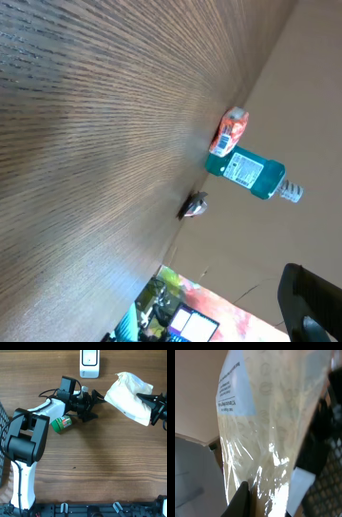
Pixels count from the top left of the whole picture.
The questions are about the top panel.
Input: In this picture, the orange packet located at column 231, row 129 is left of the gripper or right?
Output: right
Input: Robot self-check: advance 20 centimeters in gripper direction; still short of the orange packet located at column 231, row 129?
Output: Yes.
